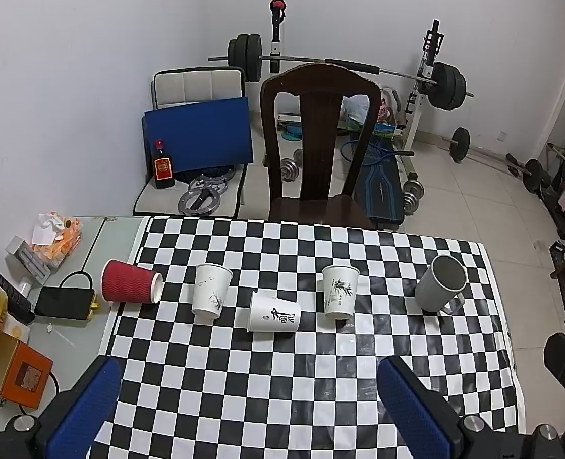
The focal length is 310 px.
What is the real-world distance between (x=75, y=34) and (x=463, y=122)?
2669 millimetres

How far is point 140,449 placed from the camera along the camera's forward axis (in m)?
0.380

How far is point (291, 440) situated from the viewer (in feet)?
1.374

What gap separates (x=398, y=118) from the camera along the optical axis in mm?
2120

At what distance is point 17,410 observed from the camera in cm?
36.7

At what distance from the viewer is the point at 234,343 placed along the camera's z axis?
52.7cm

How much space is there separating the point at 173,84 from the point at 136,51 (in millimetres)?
249

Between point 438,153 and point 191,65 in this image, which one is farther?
point 438,153

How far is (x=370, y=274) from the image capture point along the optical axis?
0.640m

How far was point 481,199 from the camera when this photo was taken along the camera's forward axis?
199.8cm

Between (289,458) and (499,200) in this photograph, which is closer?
(289,458)

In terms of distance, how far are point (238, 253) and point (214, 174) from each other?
0.721 metres

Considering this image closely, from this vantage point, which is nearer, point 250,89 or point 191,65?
point 191,65

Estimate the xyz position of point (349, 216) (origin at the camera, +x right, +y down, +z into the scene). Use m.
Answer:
(0.267, -0.056, 1.213)

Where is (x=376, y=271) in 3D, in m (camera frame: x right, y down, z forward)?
(0.203, 0.087, 0.645)

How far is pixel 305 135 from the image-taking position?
3.527ft

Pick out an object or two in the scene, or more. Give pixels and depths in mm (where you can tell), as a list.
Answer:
- red ribbed cup [132,281]: 525 mm
- black power bank [64,303]: 528 mm
- upright grey mug [441,284]
- orange box [16,376]: 345 mm
- dark wooden chair [319,152]: 1112 mm
- checkered table [296,404]: 460 mm

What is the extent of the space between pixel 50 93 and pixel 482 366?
46.30 inches
